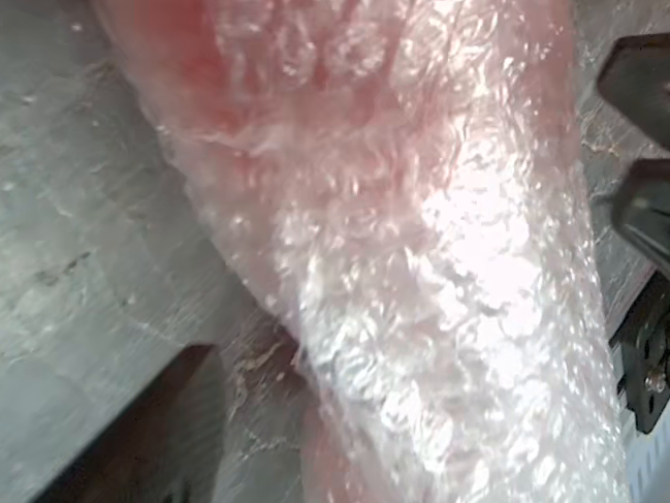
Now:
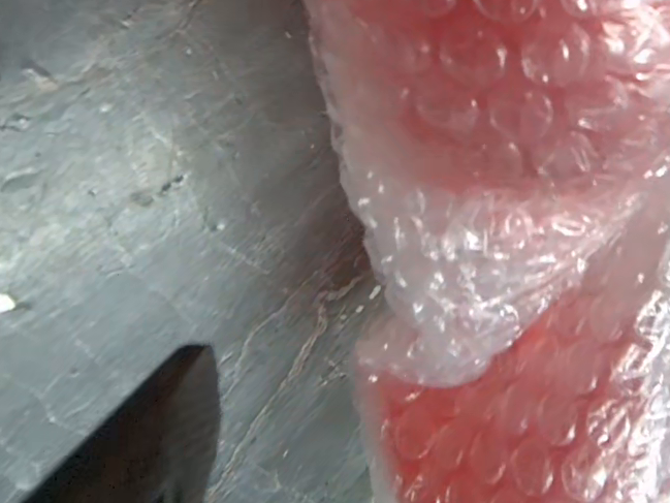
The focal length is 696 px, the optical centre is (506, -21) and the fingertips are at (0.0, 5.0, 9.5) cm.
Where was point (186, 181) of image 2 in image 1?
[94, 256]
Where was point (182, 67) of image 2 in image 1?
[88, 140]
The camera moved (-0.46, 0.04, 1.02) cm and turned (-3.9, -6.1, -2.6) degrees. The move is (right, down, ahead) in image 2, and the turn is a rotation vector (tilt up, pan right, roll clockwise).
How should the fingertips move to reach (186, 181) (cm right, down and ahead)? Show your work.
Same point in image 1: (94, 256)
Lens distortion: small
Without the rotation = (94, 256) rotated by (3.9, 6.1, 2.6) degrees = (186, 173)
Shift in y = 173 - 181 = -8 px, too small to triangulate
Estimated depth ≈ 15.6 cm
Right of the camera ≈ -7.2 cm
Down from the camera ≈ 4.2 cm
Offset = (right, down, depth) - fingertips = (-7.2, 4.2, 15.6) - (0.0, 5.0, 9.5) = (-7.2, -0.8, 6.1) cm
Would closing now pinch that exact spot? no
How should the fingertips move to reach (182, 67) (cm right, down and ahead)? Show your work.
Same point in image 1: (88, 140)
Lens distortion: small
Without the rotation = (88, 140) rotated by (3.9, 6.1, 2.6) degrees = (182, 67)
Shift in x = 182 - 182 = 0 px, too small to triangulate
Estimated depth ≈ 15.0 cm
Right of the camera = (x - centre x) · depth / focal length = (182 - 506) · 15.0 / 696 = -7.0 cm
Down from the camera = (y - centre y) · depth / focal length = (67 - (-21)) · 15.0 / 696 = 1.9 cm
Offset = (right, down, depth) - fingertips = (-7.0, 1.9, 15.0) - (0.0, 5.0, 9.5) = (-7.0, -3.1, 5.5) cm
Would closing now pinch that exact spot? no
